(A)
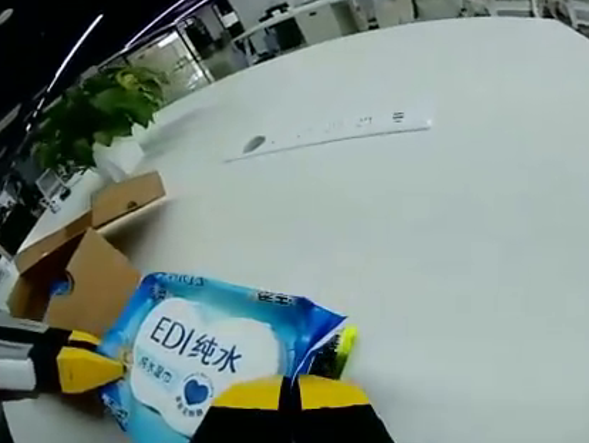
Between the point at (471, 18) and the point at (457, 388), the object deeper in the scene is the point at (471, 18).
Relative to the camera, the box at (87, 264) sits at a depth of 26.7cm.
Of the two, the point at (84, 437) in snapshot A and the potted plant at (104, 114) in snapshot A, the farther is the potted plant at (104, 114) in snapshot A.
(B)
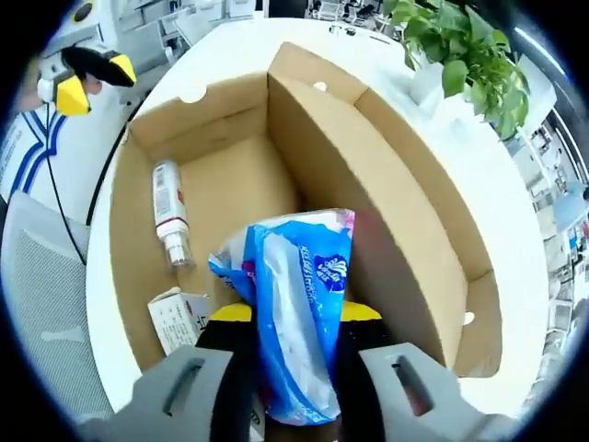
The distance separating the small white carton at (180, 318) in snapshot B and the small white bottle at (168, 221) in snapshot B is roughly 9.5cm.
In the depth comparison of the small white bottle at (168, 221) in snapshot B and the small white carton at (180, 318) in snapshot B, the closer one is the small white carton.
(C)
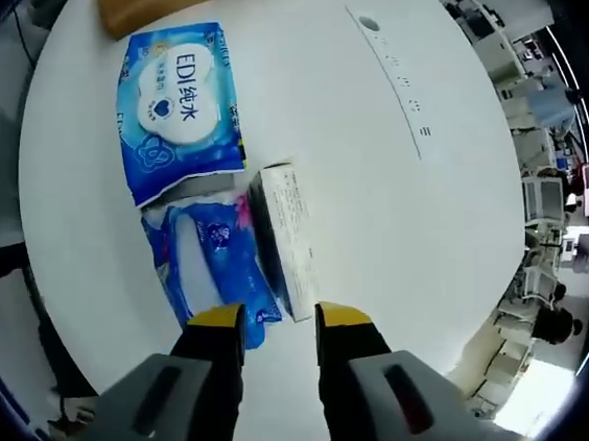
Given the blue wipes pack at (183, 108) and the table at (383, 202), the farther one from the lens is the table.
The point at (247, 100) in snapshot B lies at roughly 16.3cm from the camera.
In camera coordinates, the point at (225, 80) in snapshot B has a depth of 13.8cm.
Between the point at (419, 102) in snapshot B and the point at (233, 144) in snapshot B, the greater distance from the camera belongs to the point at (419, 102) in snapshot B.
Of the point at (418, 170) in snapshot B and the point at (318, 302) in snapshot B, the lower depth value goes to the point at (318, 302) in snapshot B.
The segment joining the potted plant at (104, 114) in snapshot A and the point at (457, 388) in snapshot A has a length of 73.7cm.
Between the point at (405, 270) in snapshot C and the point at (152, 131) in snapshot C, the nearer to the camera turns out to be the point at (152, 131) in snapshot C.
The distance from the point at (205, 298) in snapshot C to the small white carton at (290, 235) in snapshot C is 7.5cm.
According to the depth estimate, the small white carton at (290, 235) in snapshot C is 15.2cm from the camera.
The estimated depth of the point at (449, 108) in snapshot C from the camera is 30.2cm.
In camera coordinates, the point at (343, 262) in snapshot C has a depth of 23.6cm.
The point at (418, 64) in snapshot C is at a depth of 28.1cm.
